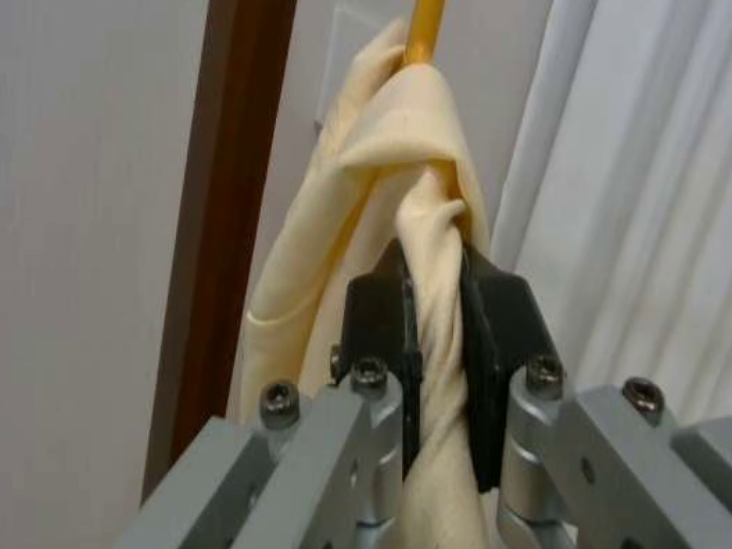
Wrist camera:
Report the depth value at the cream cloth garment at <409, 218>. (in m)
0.123 m.
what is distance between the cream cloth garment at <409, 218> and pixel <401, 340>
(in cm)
3.4 cm.
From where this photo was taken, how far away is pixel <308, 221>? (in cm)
14.5 cm.
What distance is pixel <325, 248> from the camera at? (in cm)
14.8 cm.
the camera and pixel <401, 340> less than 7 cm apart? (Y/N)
N.
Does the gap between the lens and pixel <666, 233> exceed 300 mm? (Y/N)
Y.
